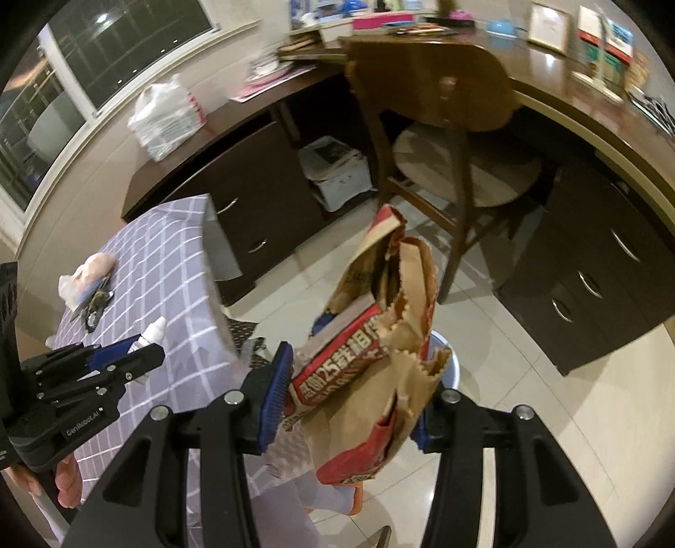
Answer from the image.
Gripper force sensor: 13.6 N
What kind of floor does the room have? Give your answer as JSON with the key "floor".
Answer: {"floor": "light-coloured tiles"}
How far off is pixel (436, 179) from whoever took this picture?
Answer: Roughly 619mm
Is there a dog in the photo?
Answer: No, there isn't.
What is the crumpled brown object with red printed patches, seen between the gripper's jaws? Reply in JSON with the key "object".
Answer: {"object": "paper bag"}
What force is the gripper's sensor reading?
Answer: 13.6 N
